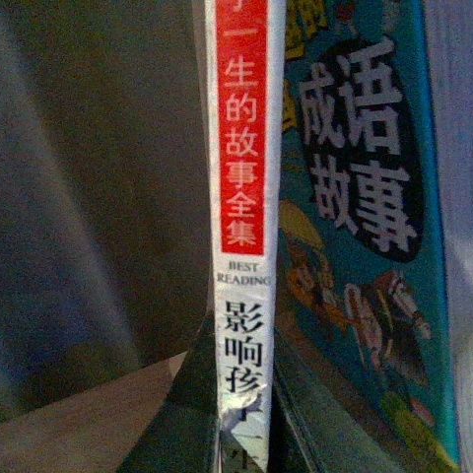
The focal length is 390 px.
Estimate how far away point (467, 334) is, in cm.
15.3
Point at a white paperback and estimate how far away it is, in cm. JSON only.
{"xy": [243, 29], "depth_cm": 5.5}
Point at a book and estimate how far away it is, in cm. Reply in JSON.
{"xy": [396, 236], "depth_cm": 15.3}
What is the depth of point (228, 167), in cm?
6.1
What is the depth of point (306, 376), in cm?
7.6
